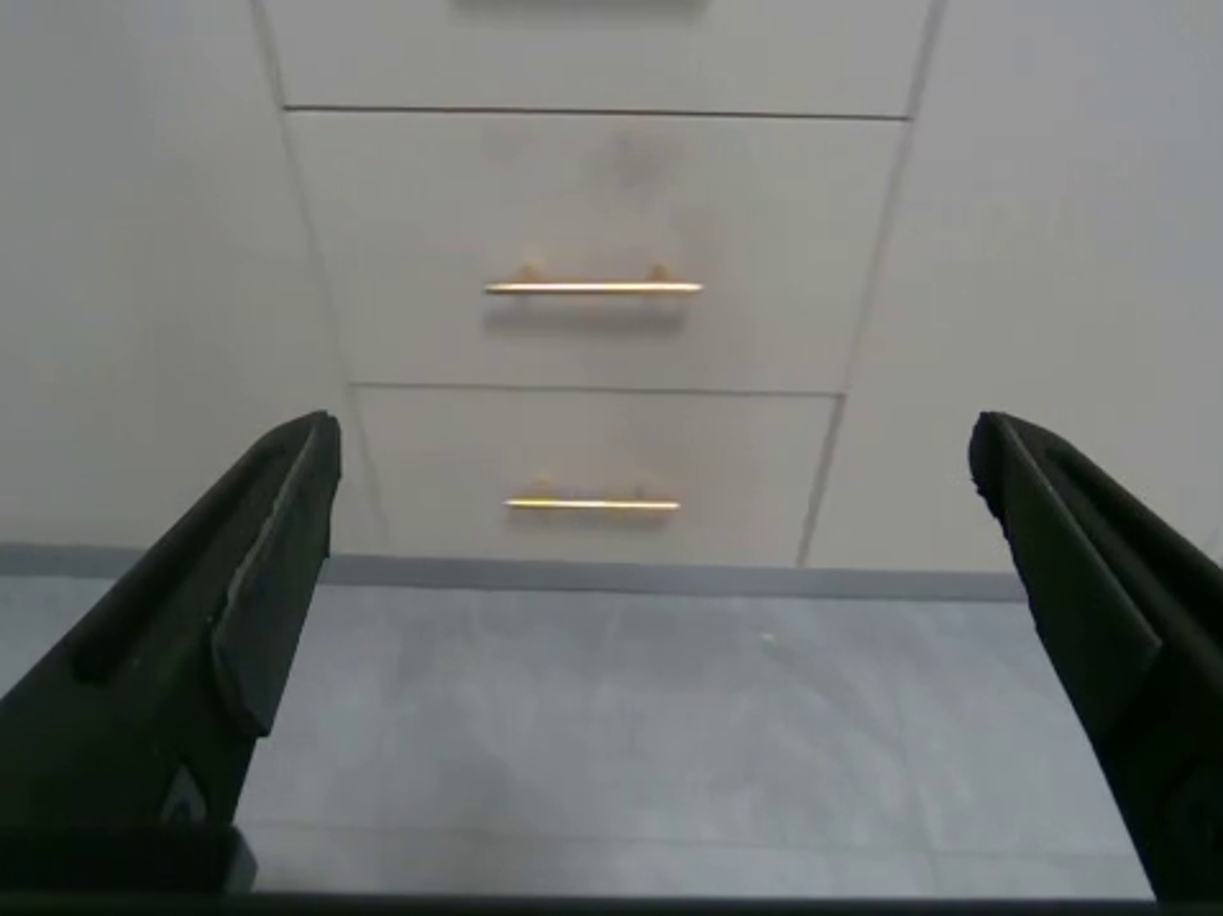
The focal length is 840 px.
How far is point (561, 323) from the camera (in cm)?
66.4
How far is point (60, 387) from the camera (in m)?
0.72
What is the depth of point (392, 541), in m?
0.86
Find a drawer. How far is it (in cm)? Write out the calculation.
Pixel: (715, 454)
Endpoints: (377, 470), (812, 482)
Size in pixels = sqrt((812 - 377)^2 + (482 - 470)^2) = 435 px
Physical size: about 40.5 cm
Distance from the camera = focal length * physical size / size in pixels = 840 * 40.5 / 435 = 78.2 cm
